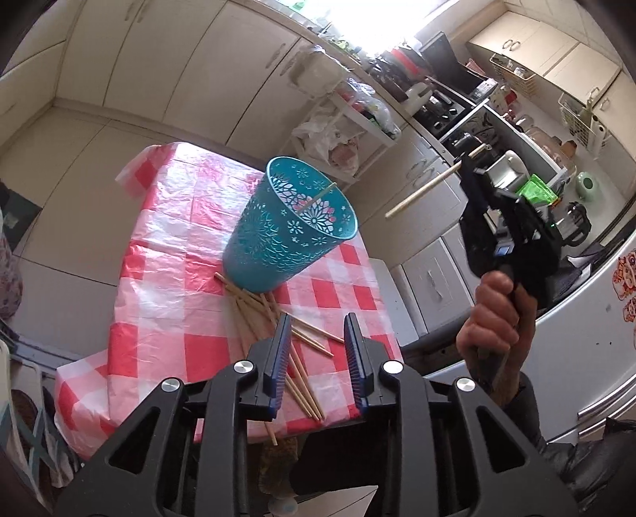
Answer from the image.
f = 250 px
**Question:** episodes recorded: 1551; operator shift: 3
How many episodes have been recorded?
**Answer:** 1551 episodes

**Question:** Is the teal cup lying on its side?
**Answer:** No, it's upright.

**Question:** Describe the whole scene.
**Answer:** A small table with a red-and-white checked cloth stands in a kitchen with pale cabinets and a tiled floor. On it are a teal cup with a flower-like pattern and a pile of thin wooden sticks. Black gripper jaws point in from the bottom, and a person's hand on the right holds another black gripper that has a stick in its grasp.

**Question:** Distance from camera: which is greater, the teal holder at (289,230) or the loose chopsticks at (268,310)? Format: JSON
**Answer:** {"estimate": "loose chopsticks"}

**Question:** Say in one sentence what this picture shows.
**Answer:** A gripper reaches over a checked tablecloth in a kitchen, where wooden sticks lie beside a patterned teal cup, while a hand on the right holds another gripper with a stick in it.

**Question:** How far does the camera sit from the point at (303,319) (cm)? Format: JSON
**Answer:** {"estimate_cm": 37}

